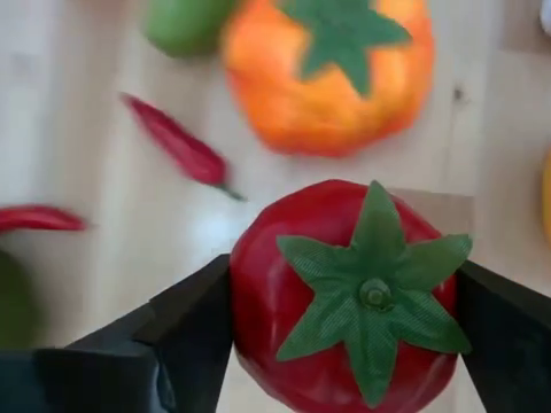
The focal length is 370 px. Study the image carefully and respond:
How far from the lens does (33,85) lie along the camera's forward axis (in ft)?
0.640

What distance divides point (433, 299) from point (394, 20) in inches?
3.67

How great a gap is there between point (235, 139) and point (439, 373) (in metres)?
0.137

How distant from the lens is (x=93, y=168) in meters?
0.190

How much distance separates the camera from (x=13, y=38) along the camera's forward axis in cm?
19.7

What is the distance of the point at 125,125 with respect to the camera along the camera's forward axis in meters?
0.189

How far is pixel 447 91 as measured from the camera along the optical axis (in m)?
0.174

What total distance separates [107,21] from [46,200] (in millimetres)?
94

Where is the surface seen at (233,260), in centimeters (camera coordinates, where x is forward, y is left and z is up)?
(9.5, 1.0, -1.4)

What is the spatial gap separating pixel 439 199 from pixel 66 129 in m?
0.186

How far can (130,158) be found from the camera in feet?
0.618

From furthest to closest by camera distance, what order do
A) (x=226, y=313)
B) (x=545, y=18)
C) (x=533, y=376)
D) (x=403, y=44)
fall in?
(x=545, y=18) > (x=403, y=44) > (x=226, y=313) > (x=533, y=376)

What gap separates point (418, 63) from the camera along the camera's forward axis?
0.410 feet

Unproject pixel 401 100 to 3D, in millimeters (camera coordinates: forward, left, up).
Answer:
(127, -44, 37)

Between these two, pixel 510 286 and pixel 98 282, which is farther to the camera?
pixel 98 282

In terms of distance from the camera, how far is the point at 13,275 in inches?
6.93

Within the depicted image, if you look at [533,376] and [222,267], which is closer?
[533,376]

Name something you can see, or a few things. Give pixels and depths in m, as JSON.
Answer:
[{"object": "orange pepper", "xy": [327, 70], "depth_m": 0.122}]
